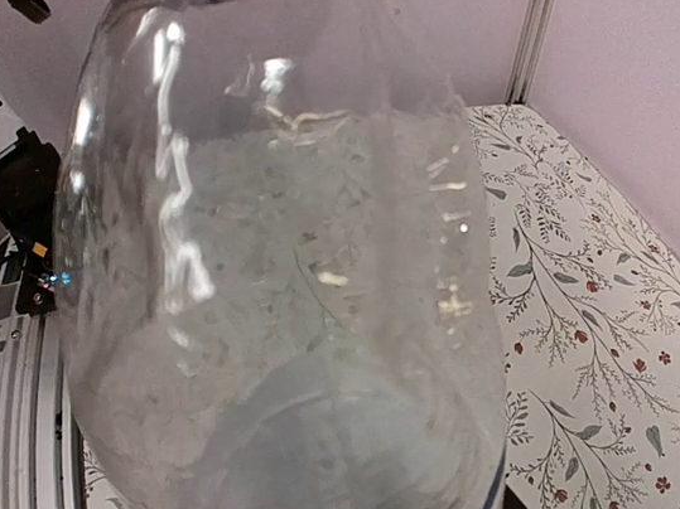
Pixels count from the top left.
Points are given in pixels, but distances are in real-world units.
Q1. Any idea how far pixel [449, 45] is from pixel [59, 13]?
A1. Around 60.2 cm, point to point.

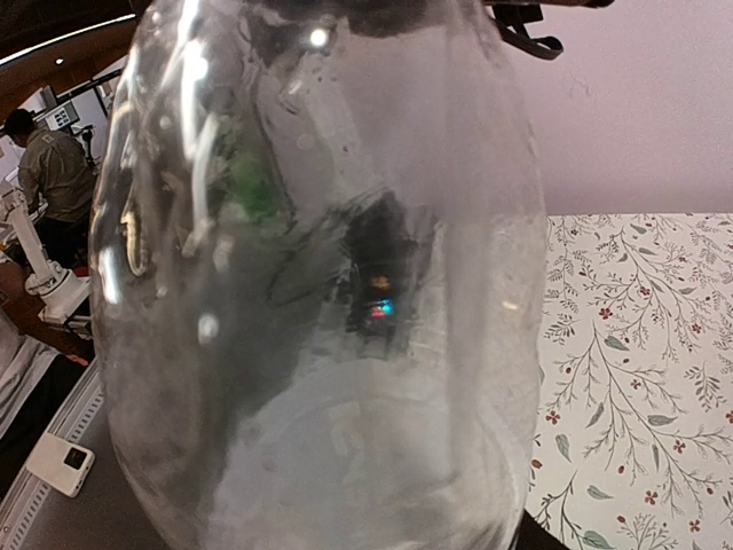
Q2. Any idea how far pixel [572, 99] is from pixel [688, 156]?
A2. Around 24.7 cm, point to point.

